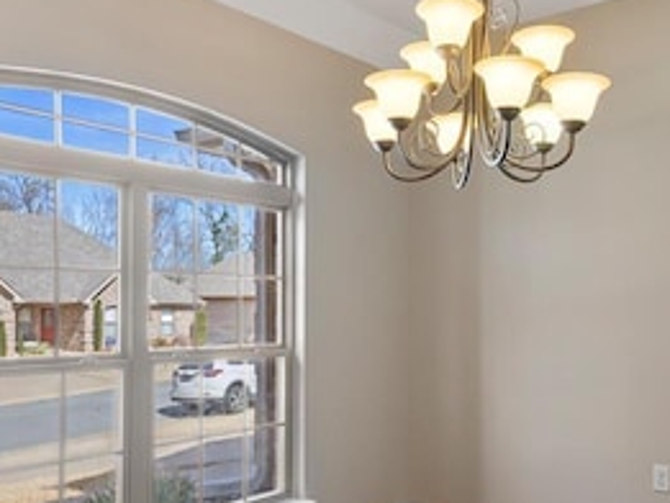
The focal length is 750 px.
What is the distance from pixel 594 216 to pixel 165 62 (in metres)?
2.28

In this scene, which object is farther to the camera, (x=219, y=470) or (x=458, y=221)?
(x=458, y=221)

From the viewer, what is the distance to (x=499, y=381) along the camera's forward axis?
424 cm

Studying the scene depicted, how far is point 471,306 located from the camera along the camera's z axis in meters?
4.39

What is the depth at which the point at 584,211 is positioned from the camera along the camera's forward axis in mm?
3968

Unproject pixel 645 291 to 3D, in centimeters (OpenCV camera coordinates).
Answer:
(158, 21, 373)

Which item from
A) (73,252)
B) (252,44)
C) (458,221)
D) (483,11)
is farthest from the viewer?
(458,221)

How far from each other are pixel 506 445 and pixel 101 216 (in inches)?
98.9

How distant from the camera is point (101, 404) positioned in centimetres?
317

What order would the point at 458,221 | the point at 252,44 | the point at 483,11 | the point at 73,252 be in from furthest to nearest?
the point at 458,221 > the point at 252,44 > the point at 73,252 > the point at 483,11

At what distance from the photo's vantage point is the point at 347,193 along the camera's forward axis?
167 inches

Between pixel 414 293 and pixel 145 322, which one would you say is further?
pixel 414 293

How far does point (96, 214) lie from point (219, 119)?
31.4 inches

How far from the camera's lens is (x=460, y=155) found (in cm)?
238

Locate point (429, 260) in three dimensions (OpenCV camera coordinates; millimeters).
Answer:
(590, 64, 4575)

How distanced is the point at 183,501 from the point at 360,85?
245 cm

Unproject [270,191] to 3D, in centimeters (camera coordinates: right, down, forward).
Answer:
(-32, -30, 393)

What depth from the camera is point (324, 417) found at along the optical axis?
404 centimetres

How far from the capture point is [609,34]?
3.98 meters

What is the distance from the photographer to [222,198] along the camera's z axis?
3684 millimetres

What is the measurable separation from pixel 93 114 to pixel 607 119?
8.31 ft

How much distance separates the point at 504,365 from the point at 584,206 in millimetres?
995

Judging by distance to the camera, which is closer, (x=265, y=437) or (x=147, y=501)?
(x=147, y=501)
